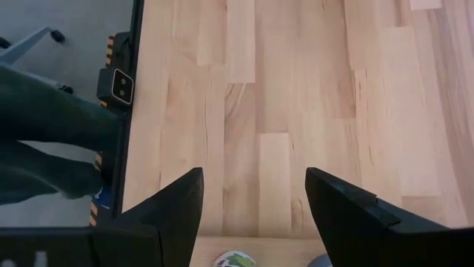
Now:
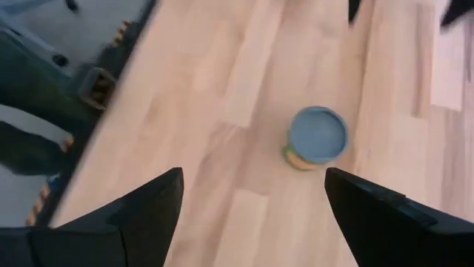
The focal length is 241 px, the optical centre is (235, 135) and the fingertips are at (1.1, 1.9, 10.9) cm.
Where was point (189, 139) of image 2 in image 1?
[208, 107]
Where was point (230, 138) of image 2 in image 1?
[242, 95]
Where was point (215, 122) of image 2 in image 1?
[226, 86]
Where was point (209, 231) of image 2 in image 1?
[247, 174]
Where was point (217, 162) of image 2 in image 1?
[237, 119]
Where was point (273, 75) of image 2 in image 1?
[264, 30]
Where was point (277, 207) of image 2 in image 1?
[298, 138]
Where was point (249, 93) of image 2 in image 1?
[247, 52]
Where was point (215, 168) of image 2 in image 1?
[236, 124]
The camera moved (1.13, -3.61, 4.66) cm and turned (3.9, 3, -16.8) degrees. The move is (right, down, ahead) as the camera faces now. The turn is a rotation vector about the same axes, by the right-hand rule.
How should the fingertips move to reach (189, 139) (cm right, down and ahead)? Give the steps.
Same point in image 1: (208, 107)
Lens distortion: small
Corrected for the turn = (208, 107) rotated by (-3.9, -3, 16.8) degrees = (202, 115)
Parallax in y = 115 - 139 = -24 px
Pixels from centre = 115 - 135 = -20 px
Depth = (focal length * move down - pixels from centre * move ahead) / parallax = (241 * (-3.61) - (-20) * 4.66) / (-24) = (-870.01 - (-93.2)) / (-24) = -776.81 / (-24) = 32.4 cm
Right of the camera = (x - centre x) * depth / focal length = (189 - 235) * 32.4 / 241 = -6.2 cm
Down from the camera = (y - centre y) * depth / focal length = (139 - 135) * 32.4 / 241 = 0.5 cm
Offset = (right, down, depth) - fingertips = (-6.2, 0.5, 32.4) - (1.1, 1.9, 10.9) = (-7.3, -1.4, 21.5) cm
Between the fingers? no
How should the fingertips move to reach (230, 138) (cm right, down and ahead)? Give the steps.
Same point in image 1: (242, 95)
Lens distortion: small
Corrected for the turn = (242, 95) rotated by (-3.9, -3, 16.8) degrees = (238, 113)
Parallax in y = 113 - 138 = -25 px
Pixels from centre = 113 - 135 = -22 px
Depth = (focal length * move down - pixels from centre * move ahead) / parallax = (241 * (-3.61) - (-22) * 4.66) / (-25) = (-870.01 - (-102.52)) / (-25) = -767.49 / (-25) = 30.7 cm
Right of the camera = (x - centre x) * depth / focal length = (230 - 235) * 30.7 / 241 = -0.6 cm
Down from the camera = (y - centre y) * depth / focal length = (138 - 135) * 30.7 / 241 = 0.4 cm
Offset = (right, down, depth) - fingertips = (-0.6, 0.4, 30.7) - (1.1, 1.9, 10.9) = (-1.7, -1.5, 19.8) cm
Between the fingers? no
